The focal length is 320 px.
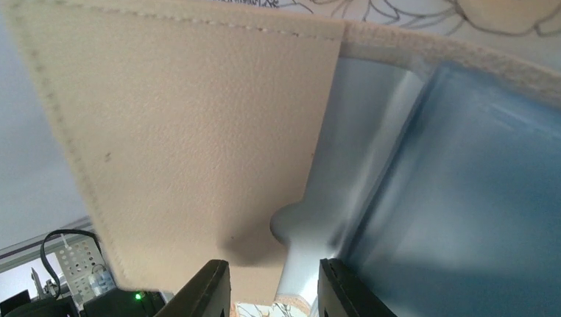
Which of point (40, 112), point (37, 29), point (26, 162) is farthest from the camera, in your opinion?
point (26, 162)

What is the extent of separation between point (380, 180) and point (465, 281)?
0.092 feet

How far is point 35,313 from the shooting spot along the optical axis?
289mm

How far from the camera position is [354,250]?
0.090m

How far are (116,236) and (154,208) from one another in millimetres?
20

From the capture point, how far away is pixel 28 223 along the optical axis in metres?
0.562

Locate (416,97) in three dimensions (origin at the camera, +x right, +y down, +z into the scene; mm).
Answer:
(27, -12, 64)

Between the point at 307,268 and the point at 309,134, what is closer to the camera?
the point at 309,134

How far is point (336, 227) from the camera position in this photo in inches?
3.57

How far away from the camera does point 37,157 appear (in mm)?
490

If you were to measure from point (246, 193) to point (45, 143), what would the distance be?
53.5 cm

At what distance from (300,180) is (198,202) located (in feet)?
0.099

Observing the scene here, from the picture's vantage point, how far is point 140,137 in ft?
0.249

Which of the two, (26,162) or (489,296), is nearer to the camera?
(489,296)

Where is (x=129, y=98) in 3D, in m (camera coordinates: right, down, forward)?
(-0.033, -0.013, 0.069)

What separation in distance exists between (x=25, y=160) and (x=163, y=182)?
539mm

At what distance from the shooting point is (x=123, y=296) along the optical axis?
1.106 feet

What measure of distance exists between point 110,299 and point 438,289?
360 mm

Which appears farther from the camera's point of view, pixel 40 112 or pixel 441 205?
pixel 40 112

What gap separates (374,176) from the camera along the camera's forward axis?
0.077m

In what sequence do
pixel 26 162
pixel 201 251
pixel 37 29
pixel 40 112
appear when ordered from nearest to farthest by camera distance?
1. pixel 37 29
2. pixel 201 251
3. pixel 40 112
4. pixel 26 162

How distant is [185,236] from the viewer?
0.099m

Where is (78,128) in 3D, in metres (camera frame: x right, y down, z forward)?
(-0.048, -0.007, 0.074)
